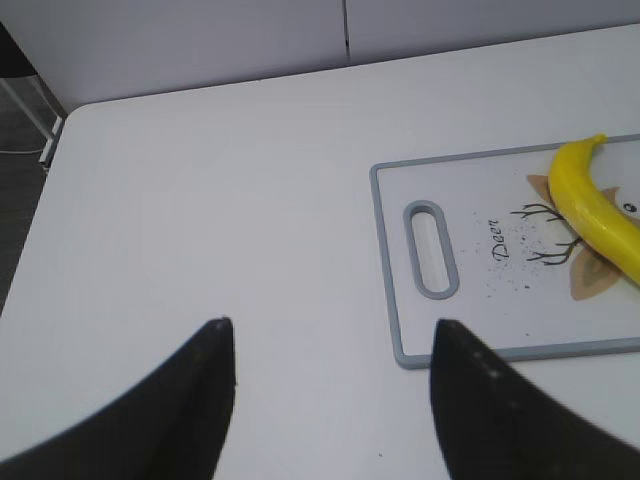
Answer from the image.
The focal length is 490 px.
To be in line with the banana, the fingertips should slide 0.234 meters right.
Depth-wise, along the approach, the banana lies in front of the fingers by 0.306 meters.
